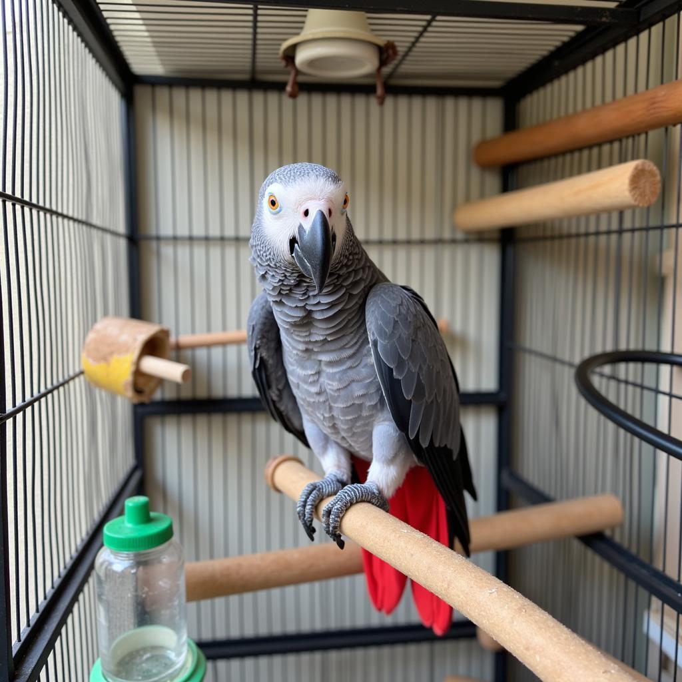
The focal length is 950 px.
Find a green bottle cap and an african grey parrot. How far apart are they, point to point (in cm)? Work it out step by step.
Green bottle cap: pixel (138, 528), depth ≈ 55.4 cm
African grey parrot: pixel (356, 374), depth ≈ 58.2 cm
Difference in the image plane ≈ 15.5 cm
Depth difference = 58.2 − 55.4 = 2.8 cm
Total distance = √(difference in the image plane² + depth difference²) = √(15.5² + 2.8²) = 15.8 cm
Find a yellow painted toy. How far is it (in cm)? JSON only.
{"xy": [130, 358], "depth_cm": 67.7}
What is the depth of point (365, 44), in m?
0.674
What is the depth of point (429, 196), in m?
0.882
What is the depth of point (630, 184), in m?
0.593
